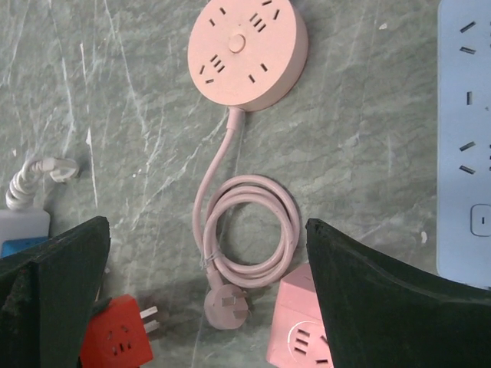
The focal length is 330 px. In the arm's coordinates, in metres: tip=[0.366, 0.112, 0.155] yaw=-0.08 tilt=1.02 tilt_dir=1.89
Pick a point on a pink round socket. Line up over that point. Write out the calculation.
Pink round socket: at (248, 42)
Going straight down, the gripper lands at: (309, 210)
Error right in the image: about -0.037 m
Error up in the image: about 0.134 m
Image right, in the arm's axes = (cos(yaw), sin(yaw)) = (cos(-0.08), sin(-0.08)) = (0.997, -0.080)
Image up, in the arm's axes = (-sin(yaw), cos(yaw)) = (0.080, 0.997)
Move = error right * image right + error up * image up = -0.037 * (0.997, -0.080) + 0.134 * (0.080, 0.997) = (-0.026, 0.137) m
Target = tip + move = (0.366, 0.112) + (-0.026, 0.137) = (0.340, 0.249) m
Length of the move = sqrt((-0.026)^2 + 0.137^2) = 0.139 m
Lined up before the move (within 0.02 m)? 0.139 >= 0.02, so no
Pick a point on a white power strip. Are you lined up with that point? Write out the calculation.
White power strip: at (485, 160)
Going straight down, the gripper lands at: (309, 210)
Error right in the image: about 0.112 m
Error up in the image: about 0.032 m
Image right, in the arm's axes = (cos(yaw), sin(yaw)) = (cos(-0.08), sin(-0.08)) = (0.997, -0.080)
Image up, in the arm's axes = (-sin(yaw), cos(yaw)) = (0.080, 0.997)
Move = error right * image right + error up * image up = 0.112 * (0.997, -0.080) + 0.032 * (0.080, 0.997) = (0.114, 0.023) m
Target = tip + move = (0.366, 0.112) + (0.114, 0.023) = (0.480, 0.135) m
Length of the move = sqrt(0.114^2 + 0.023^2) = 0.116 m
Lined up (within 0.02 m)? 0.116 >= 0.02, so no
